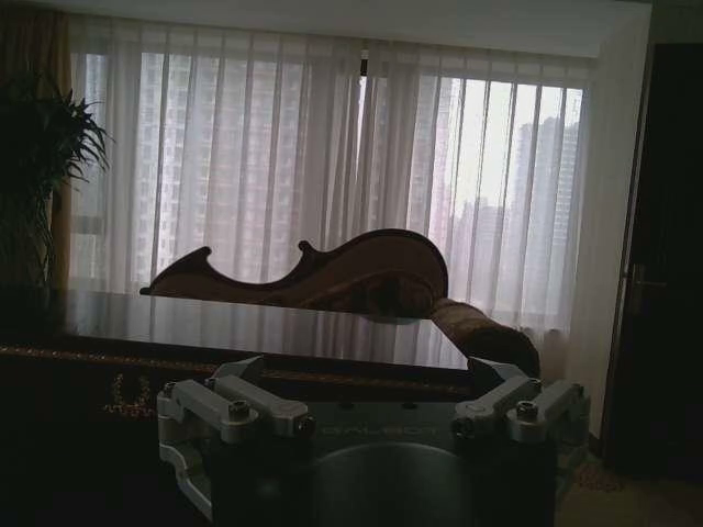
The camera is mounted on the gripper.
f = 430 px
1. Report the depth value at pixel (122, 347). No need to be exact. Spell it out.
seventy-two centimetres
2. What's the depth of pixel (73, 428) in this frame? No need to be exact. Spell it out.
seventy-three centimetres
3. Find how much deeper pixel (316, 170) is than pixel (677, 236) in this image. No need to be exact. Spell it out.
one hundred one centimetres
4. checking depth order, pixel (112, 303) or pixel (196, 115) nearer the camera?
pixel (112, 303)
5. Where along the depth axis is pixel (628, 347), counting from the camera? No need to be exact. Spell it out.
one hundred ninety-eight centimetres
